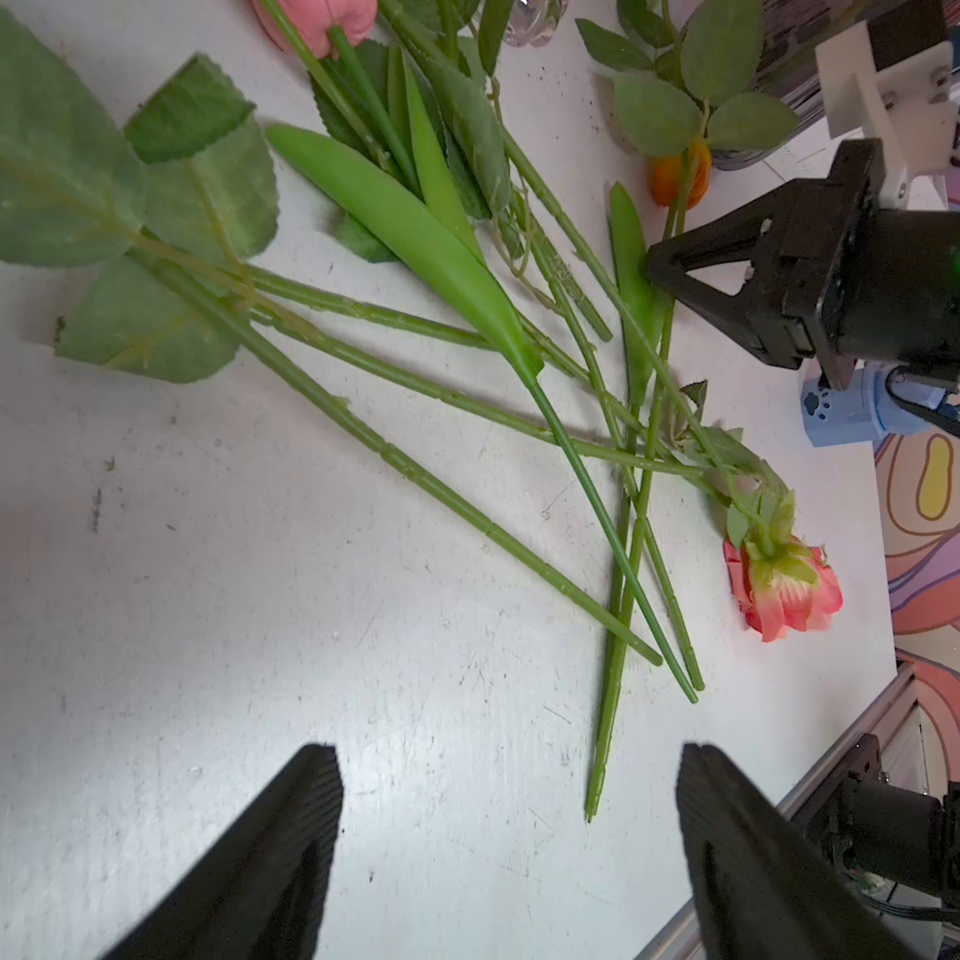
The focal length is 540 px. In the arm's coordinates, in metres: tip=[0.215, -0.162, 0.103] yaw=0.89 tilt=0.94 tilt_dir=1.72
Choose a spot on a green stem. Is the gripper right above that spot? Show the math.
Green stem: pixel (179, 282)
Where the gripper would land: (297, 691)
Error right in the picture ~ -0.046 m
Error up in the picture ~ 0.095 m
Picture right, in the arm's axes = (cos(yaw), sin(yaw)) = (cos(0.89), sin(0.89)) = (0.629, 0.777)
Picture up, in the arm's axes = (-sin(yaw), cos(yaw)) = (-0.777, 0.629)
Move = error right * picture right + error up * picture up = -0.046 * (0.629, 0.777) + 0.095 * (-0.777, 0.629) = (-0.103, 0.024) m
New position = tip + move = (0.215, -0.162) + (-0.103, 0.024) = (0.112, -0.138) m
Distance to move = sqrt((-0.103)**2 + 0.024**2) = 0.106 m
Lined up (within 0.02 m)? 0.106 >= 0.02, so no
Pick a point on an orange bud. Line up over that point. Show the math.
Orange bud: pixel (665, 171)
Where the gripper would land: (297, 691)
Error right in the picture ~ 0.202 m
Error up in the picture ~ 0.256 m
Picture right, in the arm's axes = (cos(yaw), sin(yaw)) = (cos(0.89), sin(0.89)) = (0.629, 0.777)
Picture up, in the arm's axes = (-sin(yaw), cos(yaw)) = (-0.777, 0.629)
Move = error right * picture right + error up * picture up = 0.202 * (0.629, 0.777) + 0.256 * (-0.777, 0.629) = (-0.072, 0.318) m
New position = tip + move = (0.215, -0.162) + (-0.072, 0.318) = (0.143, 0.156) m
Distance to move = sqrt((-0.072)**2 + 0.318**2) = 0.326 m
Lined up already (within 0.02 m)? 0.326 >= 0.02, so no
